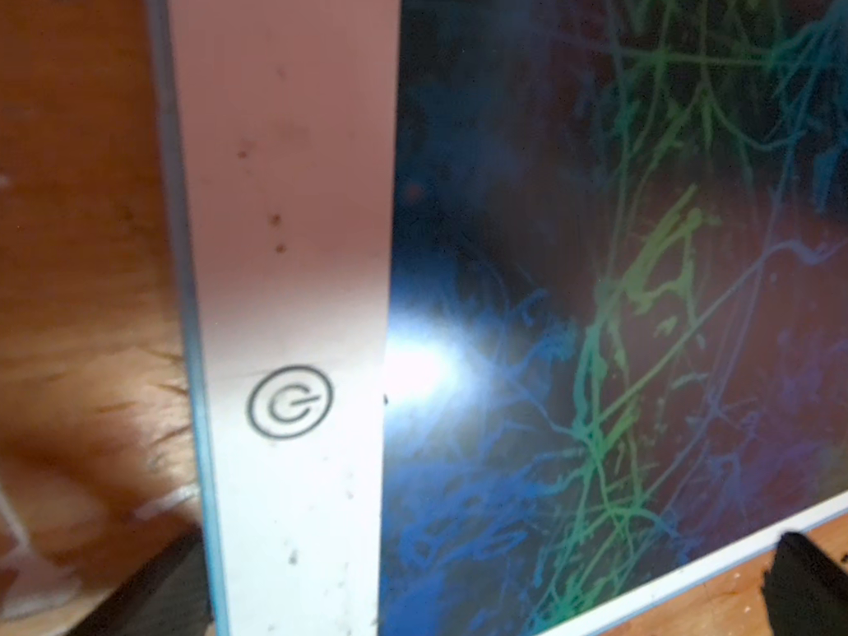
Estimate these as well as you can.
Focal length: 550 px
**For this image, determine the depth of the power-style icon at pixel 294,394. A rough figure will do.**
9 centimeters.

